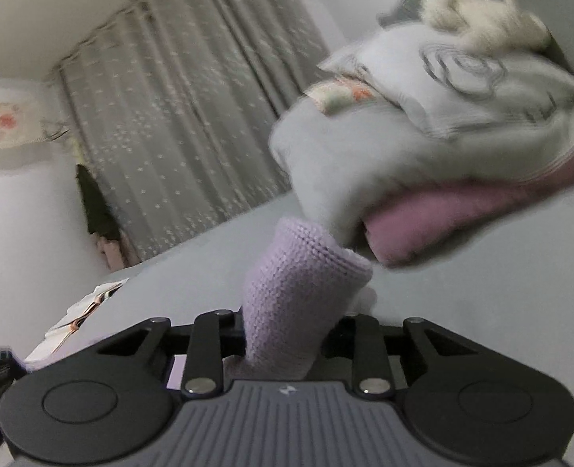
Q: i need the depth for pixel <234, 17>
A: 76.1 inches
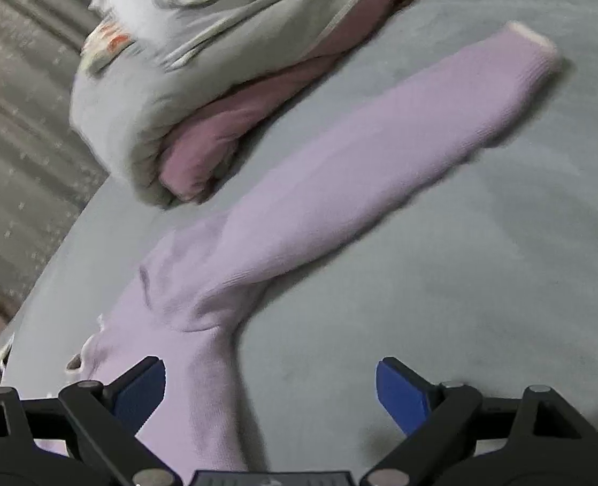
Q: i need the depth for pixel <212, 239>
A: 15.0 inches
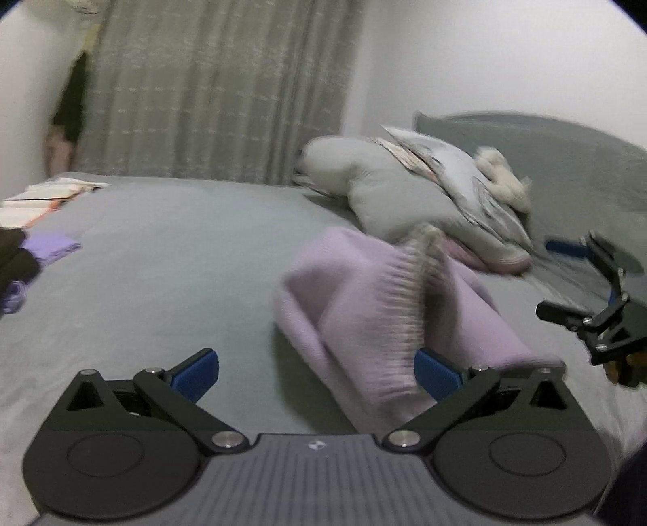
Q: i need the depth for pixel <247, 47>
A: 73.1 inches
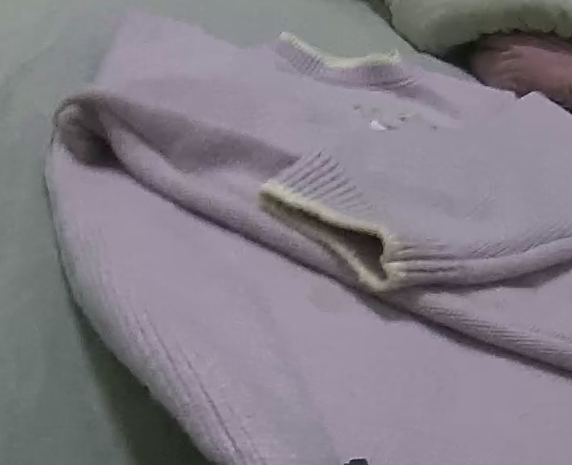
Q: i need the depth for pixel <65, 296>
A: 8.4 inches
